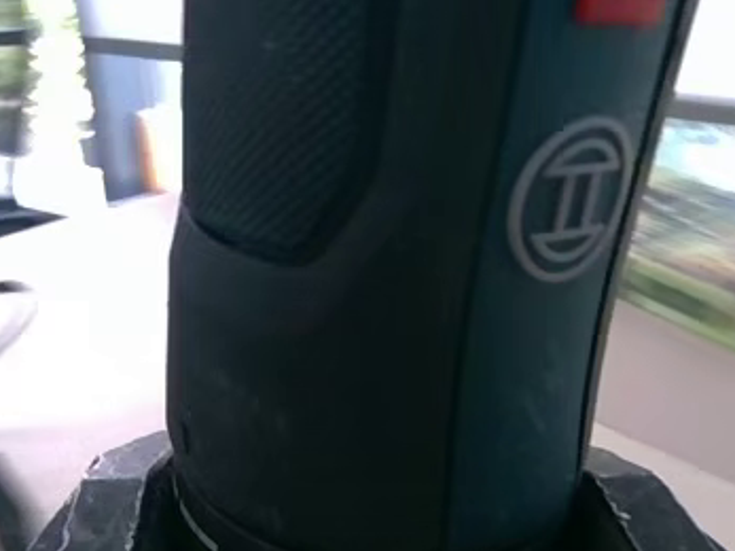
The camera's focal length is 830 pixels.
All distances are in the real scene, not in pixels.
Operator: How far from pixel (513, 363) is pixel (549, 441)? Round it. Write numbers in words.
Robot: One centimetre
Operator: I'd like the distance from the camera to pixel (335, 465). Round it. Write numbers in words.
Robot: Six centimetres
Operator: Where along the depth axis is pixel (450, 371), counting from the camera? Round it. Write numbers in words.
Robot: Six centimetres
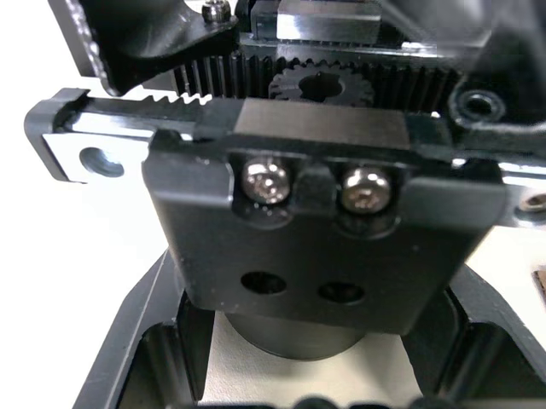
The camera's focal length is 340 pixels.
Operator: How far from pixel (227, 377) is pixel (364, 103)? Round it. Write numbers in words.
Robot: Seven centimetres
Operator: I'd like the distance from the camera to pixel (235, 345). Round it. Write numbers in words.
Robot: Nine centimetres
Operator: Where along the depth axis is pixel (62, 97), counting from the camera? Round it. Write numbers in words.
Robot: Five centimetres
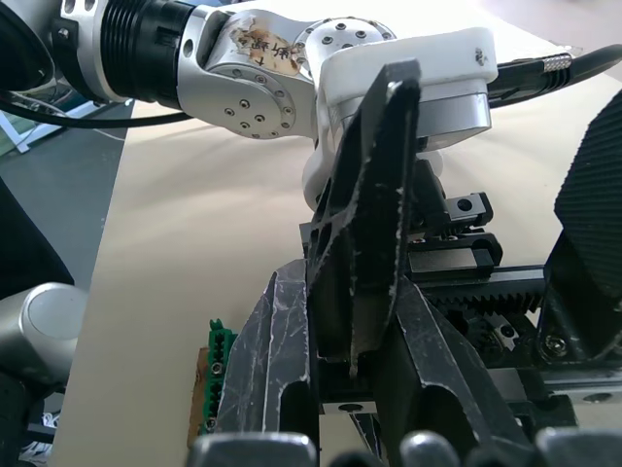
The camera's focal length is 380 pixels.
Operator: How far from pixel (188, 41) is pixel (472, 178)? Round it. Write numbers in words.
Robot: Eighteen centimetres
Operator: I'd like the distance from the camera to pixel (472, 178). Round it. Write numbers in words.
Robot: Twenty-three centimetres
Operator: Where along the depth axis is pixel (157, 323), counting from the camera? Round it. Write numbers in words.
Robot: Eighteen centimetres
